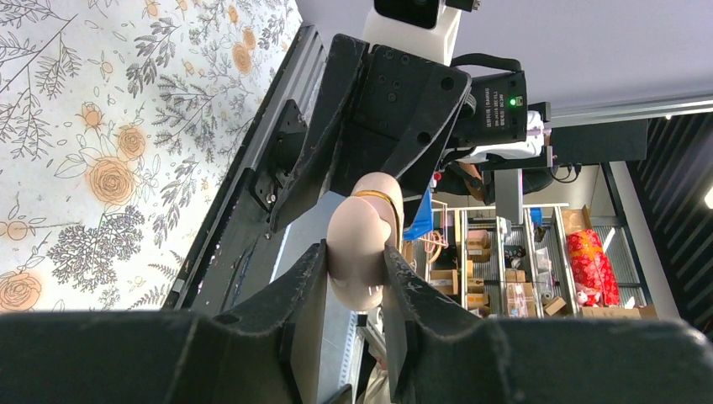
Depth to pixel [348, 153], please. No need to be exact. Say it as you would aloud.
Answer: Two hundred forty-three millimetres
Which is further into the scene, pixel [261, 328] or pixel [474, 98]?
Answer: Pixel [474, 98]
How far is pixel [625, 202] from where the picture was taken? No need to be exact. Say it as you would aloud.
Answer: Four thousand four millimetres
